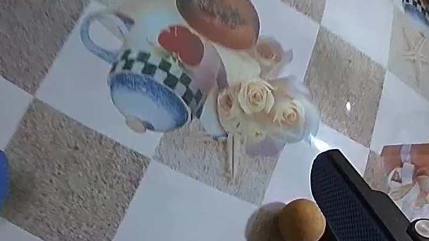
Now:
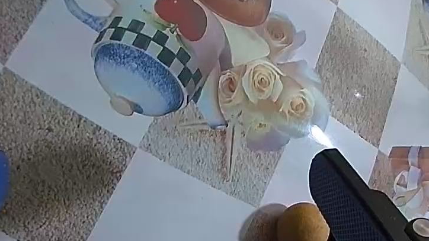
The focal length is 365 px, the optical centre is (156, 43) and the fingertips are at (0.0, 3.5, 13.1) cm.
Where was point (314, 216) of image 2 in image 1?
[310, 209]
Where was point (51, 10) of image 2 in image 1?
[71, 47]
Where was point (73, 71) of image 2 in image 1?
[93, 98]
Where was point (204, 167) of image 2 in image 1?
[209, 172]
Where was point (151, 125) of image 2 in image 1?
[162, 139]
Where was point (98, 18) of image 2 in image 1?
[111, 52]
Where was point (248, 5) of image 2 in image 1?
[239, 31]
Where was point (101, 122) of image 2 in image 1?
[119, 139]
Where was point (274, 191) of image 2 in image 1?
[273, 191]
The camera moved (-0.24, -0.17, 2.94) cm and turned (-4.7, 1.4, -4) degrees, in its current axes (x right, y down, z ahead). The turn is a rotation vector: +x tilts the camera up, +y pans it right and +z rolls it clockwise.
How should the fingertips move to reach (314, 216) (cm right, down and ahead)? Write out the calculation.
In image 1: (310, 209)
Lens distortion: noticeable, but triangulation still works here
With the camera's turn undone = (310, 209) rotated by (4.7, -1.4, 4) degrees = (284, 182)
Shift in y = 182 - 216 = -34 px
Pixels from centre = 182 - 43 = 139 px
Depth = (focal length · move down - pixels from centre · move ahead) / shift = (365 · (-0.17) - 139 · 2.94) / (-34) = (-62.05 - 408.66) / (-34) = -470.71 / (-34) = 13.8 cm
Right of the camera ≈ 6.9 cm
Down from the camera ≈ 7.6 cm
From the fingertips = (right, down, depth) - fingertips = (6.9, 7.6, 13.8) - (0.0, 3.5, 13.1) = (6.9, 4.1, 0.7) cm
Is that point where the fingertips would close? no
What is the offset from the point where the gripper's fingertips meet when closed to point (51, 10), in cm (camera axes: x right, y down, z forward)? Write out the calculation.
In image 1: (71, 47)
Lens distortion: too large to triangulate
Depth by eye ≈ 15.5 cm
Right of the camera = (x - centre x) · depth / focal length = (51 - 156) · 15.5 / 365 = -4.5 cm
Down from the camera = (y - centre y) · depth / focal length = (10 - 43) · 15.5 / 365 = -1.4 cm
From the fingertips = (right, down, depth) - fingertips = (-4.5, -1.4, 15.5) - (0.0, 3.5, 13.1) = (-4.5, -4.9, 2.4) cm
Is that point where the fingertips would close? no
